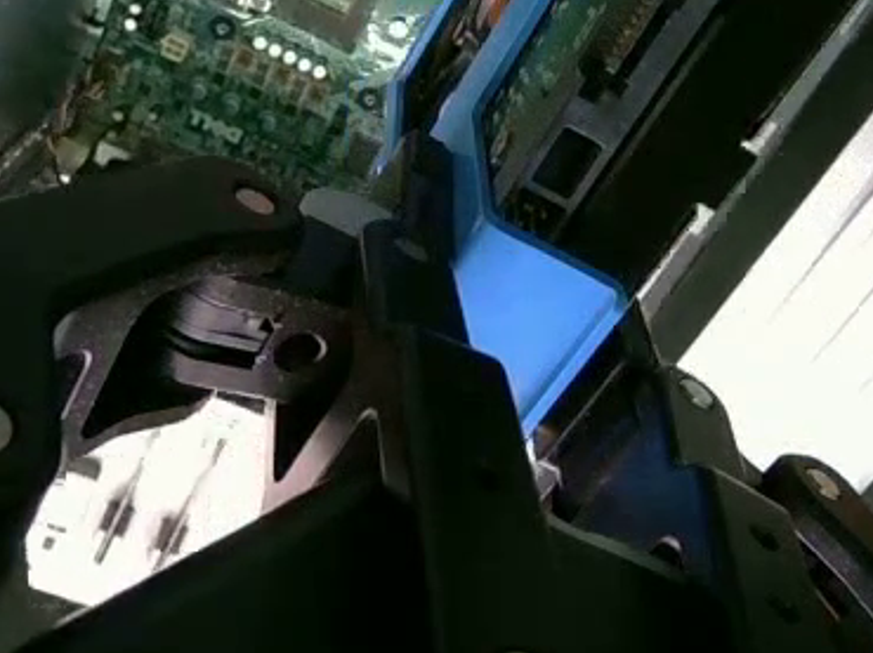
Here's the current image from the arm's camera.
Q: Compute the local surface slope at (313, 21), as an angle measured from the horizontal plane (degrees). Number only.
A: 4
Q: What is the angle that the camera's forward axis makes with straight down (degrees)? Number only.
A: 32
